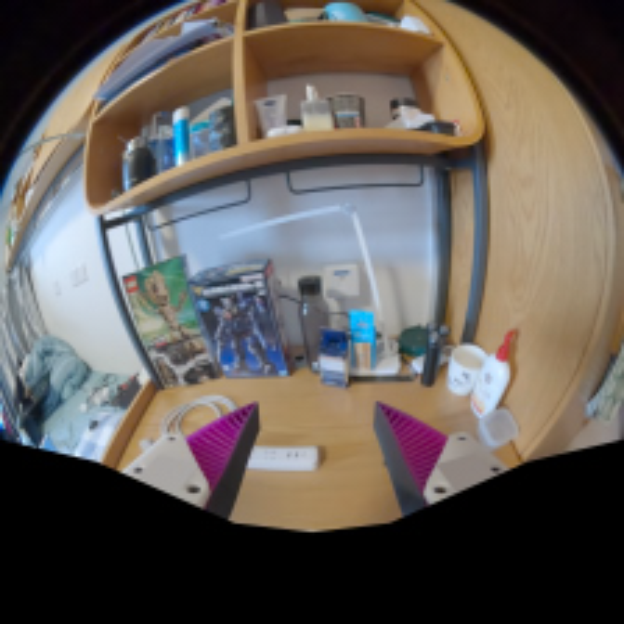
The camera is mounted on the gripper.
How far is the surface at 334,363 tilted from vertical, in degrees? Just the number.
0

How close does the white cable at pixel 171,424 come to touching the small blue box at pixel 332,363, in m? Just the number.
0.22

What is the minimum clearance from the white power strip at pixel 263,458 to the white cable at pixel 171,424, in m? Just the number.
0.16

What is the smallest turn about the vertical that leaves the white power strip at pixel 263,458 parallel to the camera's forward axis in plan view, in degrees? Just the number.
85

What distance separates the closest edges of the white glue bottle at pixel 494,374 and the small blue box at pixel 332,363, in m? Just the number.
0.29

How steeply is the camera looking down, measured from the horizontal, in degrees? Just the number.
27

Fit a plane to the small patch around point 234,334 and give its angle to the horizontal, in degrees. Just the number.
87

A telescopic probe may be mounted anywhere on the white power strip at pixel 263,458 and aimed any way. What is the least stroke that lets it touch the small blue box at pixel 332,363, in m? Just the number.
0.19

